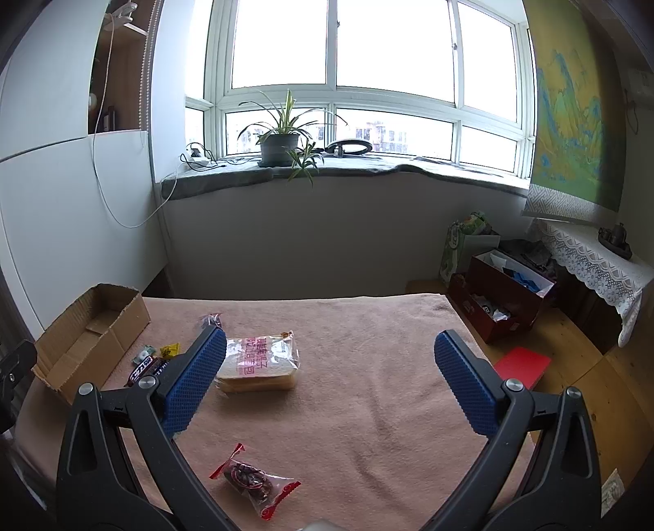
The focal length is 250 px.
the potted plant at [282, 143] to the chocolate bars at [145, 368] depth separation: 20.2 in
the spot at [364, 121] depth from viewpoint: 54.9 in
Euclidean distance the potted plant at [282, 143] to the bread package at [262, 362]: 28.0 in
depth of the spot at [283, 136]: 29.9 in
